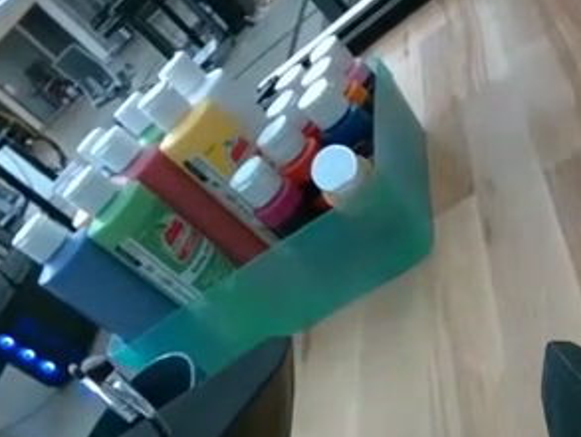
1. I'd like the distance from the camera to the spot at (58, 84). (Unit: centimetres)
540.4 centimetres
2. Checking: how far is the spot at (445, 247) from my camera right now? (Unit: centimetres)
38.4 centimetres
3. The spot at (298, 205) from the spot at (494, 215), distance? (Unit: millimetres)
126 millimetres
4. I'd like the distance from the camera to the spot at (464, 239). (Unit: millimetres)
375 millimetres
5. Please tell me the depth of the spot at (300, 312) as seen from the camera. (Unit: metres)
0.429 metres
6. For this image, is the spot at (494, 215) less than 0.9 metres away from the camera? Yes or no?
yes
